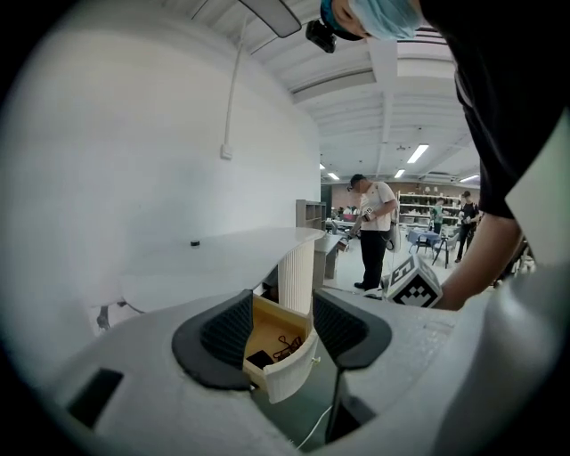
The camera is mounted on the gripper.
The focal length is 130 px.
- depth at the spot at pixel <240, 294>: 0.098 meters
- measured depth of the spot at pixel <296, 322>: 0.382 meters
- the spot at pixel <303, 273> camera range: 1.000 meters
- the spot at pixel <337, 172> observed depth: 5.270 meters
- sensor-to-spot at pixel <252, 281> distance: 0.332 meters
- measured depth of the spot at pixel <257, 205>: 1.150 meters
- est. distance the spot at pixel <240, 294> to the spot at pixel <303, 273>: 0.970 meters
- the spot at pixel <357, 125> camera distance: 2.183 meters
